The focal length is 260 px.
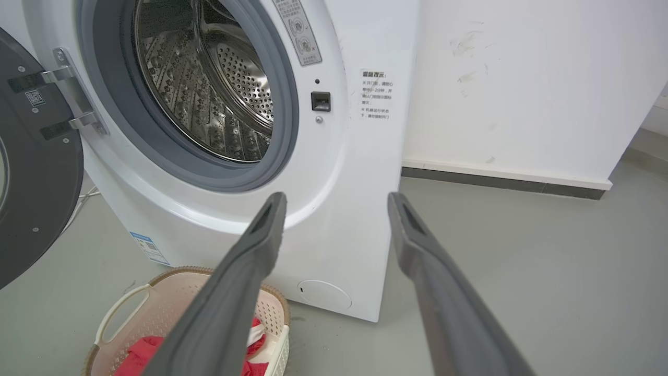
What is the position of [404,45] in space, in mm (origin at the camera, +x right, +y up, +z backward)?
(64, 125, -224)

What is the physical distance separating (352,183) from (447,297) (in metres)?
0.265

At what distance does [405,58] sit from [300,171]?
201 mm

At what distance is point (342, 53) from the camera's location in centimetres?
24.2

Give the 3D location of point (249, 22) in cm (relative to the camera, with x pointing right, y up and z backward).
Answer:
(-8.7, 17.1, -26.3)

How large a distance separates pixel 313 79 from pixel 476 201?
2.587ft

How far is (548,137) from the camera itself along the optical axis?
758 millimetres

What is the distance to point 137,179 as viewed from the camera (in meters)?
0.487

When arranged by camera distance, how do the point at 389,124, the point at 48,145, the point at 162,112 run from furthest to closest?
1. the point at 162,112
2. the point at 48,145
3. the point at 389,124

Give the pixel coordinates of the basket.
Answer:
[120,314]

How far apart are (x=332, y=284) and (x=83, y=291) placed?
27.35 inches

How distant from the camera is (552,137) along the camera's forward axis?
754mm

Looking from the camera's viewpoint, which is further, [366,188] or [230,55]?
[230,55]

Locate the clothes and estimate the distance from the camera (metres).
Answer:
[141,353], 0.399 metres

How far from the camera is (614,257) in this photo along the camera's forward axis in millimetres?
642

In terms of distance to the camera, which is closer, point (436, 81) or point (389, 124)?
point (389, 124)

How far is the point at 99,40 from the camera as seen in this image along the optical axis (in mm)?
346

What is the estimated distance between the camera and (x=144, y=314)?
1.552 ft

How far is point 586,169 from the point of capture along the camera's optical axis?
0.775 meters
